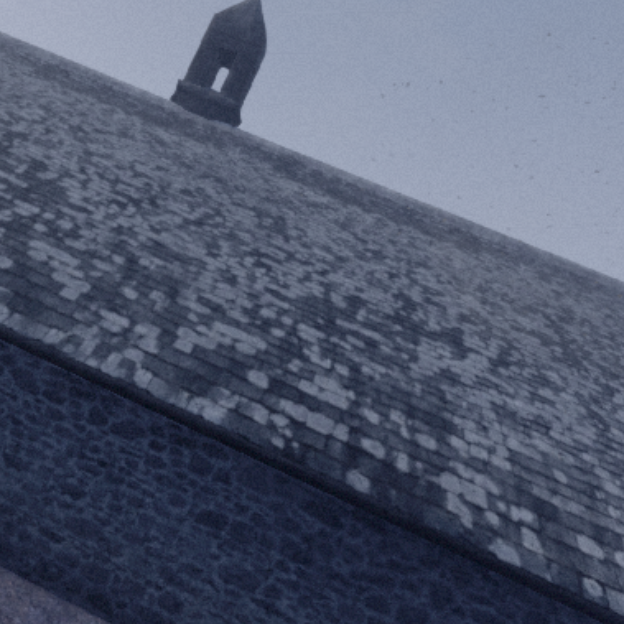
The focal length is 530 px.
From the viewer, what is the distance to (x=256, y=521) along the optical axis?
7552 mm

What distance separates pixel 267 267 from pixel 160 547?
513 cm

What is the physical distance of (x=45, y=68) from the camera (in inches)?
513

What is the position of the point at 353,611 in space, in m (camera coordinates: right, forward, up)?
(0.44, 7.69, -3.83)

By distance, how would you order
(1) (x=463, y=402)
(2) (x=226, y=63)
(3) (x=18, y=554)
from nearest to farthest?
(3) (x=18, y=554)
(1) (x=463, y=402)
(2) (x=226, y=63)

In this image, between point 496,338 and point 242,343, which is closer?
point 242,343

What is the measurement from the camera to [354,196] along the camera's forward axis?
14.0 meters

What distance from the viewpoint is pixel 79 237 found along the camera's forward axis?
8.83 m

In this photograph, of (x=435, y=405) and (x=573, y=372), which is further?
(x=573, y=372)

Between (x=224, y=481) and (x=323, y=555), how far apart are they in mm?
1600

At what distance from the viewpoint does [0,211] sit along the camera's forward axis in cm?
846

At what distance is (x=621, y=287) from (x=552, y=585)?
379 inches

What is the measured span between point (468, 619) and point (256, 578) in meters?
2.77

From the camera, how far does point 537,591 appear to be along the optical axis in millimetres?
7798

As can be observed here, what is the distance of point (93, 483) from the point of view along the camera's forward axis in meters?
7.29

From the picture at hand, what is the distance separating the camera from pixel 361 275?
37.1ft

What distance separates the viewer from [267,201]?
12.2 m

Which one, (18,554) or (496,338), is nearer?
(18,554)

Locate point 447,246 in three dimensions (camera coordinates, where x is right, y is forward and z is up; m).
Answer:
(3.25, 13.69, 1.73)

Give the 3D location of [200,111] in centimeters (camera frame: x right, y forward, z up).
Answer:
(-313, 1383, 564)

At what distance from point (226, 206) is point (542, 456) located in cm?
738

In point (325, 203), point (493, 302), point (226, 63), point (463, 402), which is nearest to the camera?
point (463, 402)

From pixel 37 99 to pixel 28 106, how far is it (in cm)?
49
